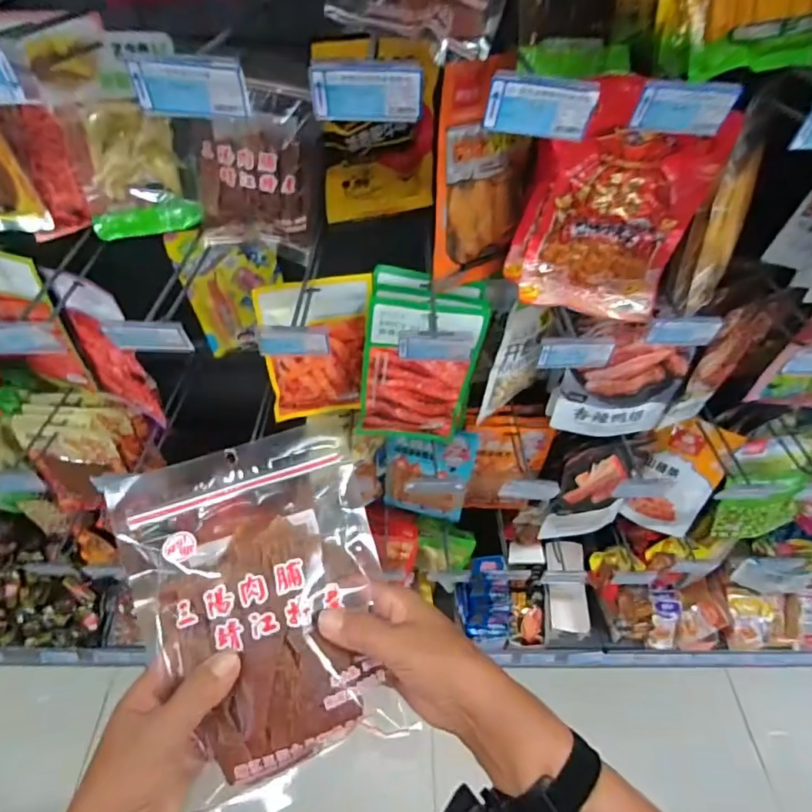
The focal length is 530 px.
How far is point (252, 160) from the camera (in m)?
0.627
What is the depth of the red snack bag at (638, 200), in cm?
60.6
